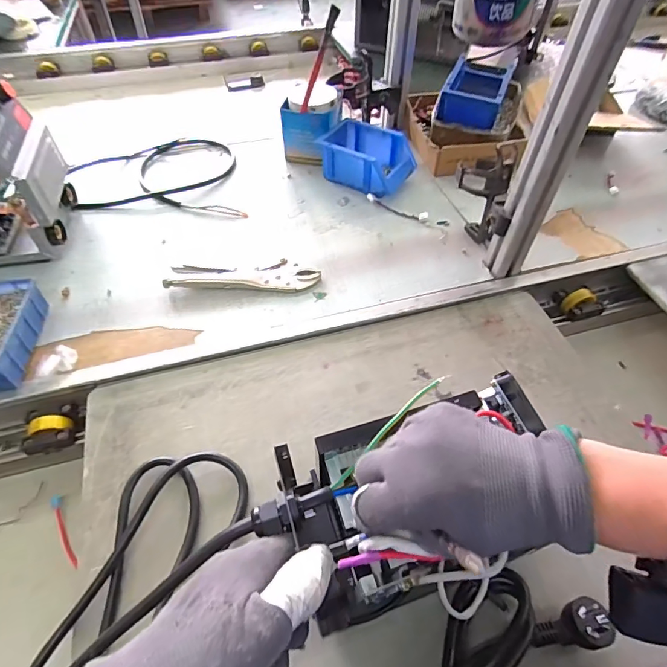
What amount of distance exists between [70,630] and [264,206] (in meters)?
0.609

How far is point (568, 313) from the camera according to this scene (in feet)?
2.100

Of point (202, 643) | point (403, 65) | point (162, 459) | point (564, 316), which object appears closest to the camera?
point (202, 643)

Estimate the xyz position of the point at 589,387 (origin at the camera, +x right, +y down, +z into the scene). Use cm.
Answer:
(30.9, 6.5, 51.7)

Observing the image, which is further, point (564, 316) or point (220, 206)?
point (220, 206)

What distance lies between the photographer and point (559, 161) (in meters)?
0.491

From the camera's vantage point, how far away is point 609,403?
50.2cm

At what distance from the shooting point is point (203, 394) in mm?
510

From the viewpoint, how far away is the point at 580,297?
0.645 m

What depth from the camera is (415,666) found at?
36.0 cm

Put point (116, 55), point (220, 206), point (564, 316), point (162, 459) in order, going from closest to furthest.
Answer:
point (162, 459) < point (564, 316) < point (220, 206) < point (116, 55)

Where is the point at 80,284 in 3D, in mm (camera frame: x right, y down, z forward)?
(-363, -70, 614)

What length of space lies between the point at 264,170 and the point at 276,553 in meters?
0.717

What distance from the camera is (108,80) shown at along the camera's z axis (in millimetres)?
1205

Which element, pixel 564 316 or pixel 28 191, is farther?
pixel 564 316

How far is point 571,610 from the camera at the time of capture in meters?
0.352

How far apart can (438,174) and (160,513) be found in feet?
2.298

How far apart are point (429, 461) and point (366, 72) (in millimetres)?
804

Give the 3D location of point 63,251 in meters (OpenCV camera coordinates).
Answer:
(-0.415, -0.127, 0.660)

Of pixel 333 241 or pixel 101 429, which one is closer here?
pixel 101 429

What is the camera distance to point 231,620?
206 mm

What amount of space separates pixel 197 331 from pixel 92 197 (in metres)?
0.366

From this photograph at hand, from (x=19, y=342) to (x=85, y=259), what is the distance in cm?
18.9
